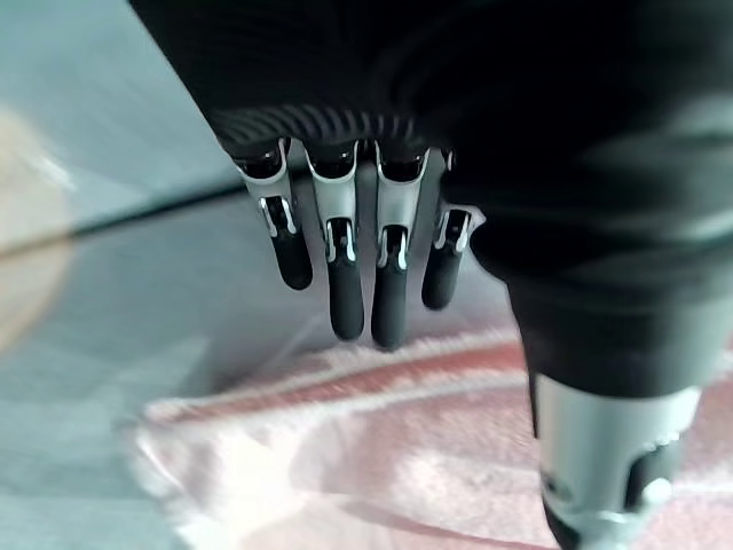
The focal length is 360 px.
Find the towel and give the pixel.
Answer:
(401, 460)

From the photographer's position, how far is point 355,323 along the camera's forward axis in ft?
0.540

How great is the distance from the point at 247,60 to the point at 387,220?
0.287ft

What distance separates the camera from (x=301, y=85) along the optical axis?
6.6 cm

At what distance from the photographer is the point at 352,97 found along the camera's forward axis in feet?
0.221

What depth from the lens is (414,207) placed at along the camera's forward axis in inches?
5.55

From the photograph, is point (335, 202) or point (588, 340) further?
point (335, 202)

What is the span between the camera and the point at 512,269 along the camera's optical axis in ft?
0.211

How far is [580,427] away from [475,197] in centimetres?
5.1

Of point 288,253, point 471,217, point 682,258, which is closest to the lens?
point 682,258

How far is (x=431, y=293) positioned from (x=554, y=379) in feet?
0.288

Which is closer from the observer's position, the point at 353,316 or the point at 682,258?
the point at 682,258

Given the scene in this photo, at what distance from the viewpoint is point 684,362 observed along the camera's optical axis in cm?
6.2

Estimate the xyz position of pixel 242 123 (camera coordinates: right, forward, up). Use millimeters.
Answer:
(-30, 80, 39)

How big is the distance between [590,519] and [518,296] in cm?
6.1

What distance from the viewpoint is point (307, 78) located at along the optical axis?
0.064 meters

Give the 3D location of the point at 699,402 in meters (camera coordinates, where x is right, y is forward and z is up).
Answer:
(0.141, 0.155, -0.047)

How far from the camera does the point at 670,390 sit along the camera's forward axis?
2.52 inches
